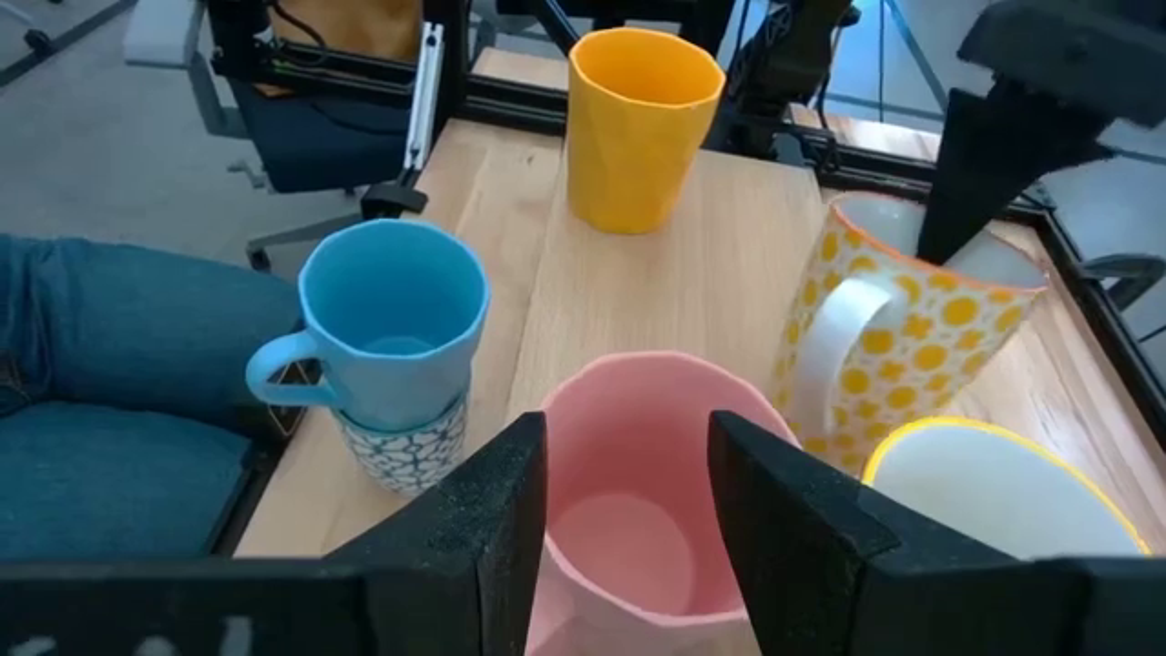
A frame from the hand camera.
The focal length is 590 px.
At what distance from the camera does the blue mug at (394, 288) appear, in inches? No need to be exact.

13 in.

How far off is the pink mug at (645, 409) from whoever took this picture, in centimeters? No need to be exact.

21 cm.

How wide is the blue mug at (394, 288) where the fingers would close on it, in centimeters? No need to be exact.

8 cm.

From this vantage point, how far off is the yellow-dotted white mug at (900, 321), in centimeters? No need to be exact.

22 cm.

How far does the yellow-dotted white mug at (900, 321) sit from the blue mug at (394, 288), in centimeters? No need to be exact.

25 cm.

